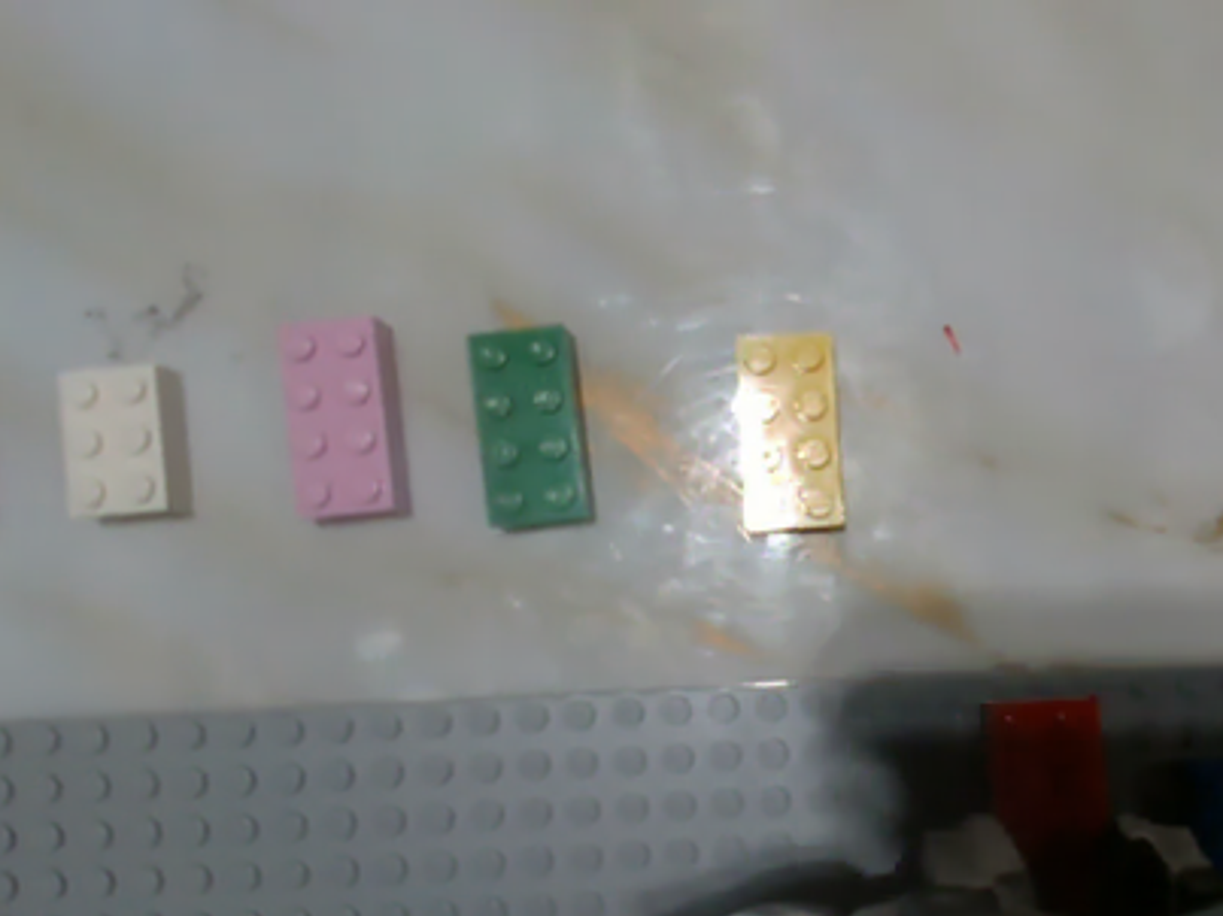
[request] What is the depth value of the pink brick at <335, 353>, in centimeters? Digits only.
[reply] 22.5
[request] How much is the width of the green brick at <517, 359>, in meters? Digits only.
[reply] 0.016
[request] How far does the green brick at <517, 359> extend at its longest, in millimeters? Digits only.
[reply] 32
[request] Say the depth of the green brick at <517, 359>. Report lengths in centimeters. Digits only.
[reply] 22.5
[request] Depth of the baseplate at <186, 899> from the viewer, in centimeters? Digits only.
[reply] 22.8
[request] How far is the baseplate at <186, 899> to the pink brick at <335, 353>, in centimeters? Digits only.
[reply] 9.3
